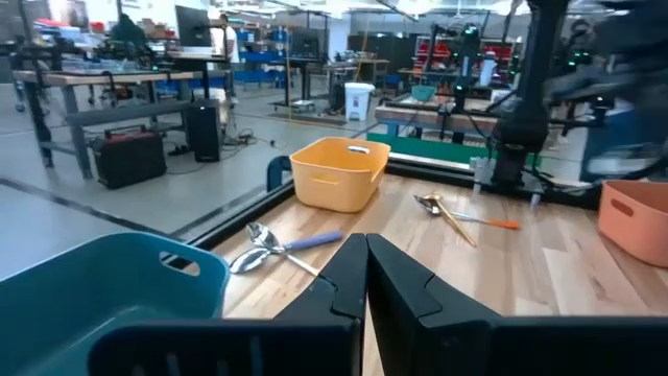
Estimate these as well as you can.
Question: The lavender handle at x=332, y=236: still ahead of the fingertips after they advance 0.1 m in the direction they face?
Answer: yes

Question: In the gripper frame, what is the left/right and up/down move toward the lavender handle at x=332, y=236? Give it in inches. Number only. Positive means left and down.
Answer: (0.7, 6.6)

